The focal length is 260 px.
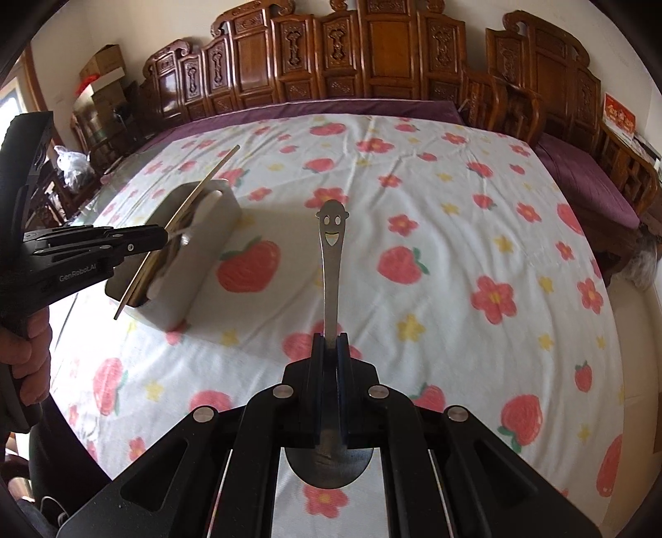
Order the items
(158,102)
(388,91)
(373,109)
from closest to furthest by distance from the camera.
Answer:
(373,109), (388,91), (158,102)

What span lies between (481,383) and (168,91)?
2024 millimetres

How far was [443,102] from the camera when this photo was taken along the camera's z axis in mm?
828

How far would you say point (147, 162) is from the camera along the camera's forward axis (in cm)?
61.1

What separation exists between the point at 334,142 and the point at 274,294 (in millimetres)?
340

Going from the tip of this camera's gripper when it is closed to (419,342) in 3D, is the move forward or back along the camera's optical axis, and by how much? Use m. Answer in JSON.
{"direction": "forward", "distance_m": 0.077}

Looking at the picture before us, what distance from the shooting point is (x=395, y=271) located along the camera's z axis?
9.94 inches

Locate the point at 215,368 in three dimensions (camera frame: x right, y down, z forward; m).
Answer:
(-0.107, 0.084, 0.213)

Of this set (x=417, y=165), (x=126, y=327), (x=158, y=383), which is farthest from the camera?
(x=417, y=165)

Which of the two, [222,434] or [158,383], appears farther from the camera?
[158,383]

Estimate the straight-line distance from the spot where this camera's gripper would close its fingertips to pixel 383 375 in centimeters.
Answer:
8.9

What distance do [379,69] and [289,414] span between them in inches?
49.84

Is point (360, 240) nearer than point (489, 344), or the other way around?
point (489, 344)

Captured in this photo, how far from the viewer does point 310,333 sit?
225 mm

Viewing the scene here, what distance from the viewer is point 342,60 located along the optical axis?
84.8 cm

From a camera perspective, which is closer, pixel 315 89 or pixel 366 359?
pixel 366 359

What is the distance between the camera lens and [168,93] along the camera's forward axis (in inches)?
43.32

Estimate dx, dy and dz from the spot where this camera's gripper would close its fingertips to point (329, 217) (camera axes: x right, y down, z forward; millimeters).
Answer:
(-1, -75, 25)

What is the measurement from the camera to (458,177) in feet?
1.105

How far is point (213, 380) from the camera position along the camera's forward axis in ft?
0.677

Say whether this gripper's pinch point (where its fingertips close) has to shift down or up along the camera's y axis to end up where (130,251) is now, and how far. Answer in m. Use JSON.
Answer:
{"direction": "up", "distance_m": 0.056}

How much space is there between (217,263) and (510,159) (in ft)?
1.793

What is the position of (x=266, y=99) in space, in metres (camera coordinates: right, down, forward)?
(-0.332, -0.940, 1.068)

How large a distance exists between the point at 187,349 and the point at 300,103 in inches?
45.82

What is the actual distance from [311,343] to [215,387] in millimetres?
100

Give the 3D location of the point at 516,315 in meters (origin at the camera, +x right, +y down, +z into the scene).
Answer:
(0.188, 0.036, 0.203)

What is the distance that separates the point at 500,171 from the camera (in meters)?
0.344
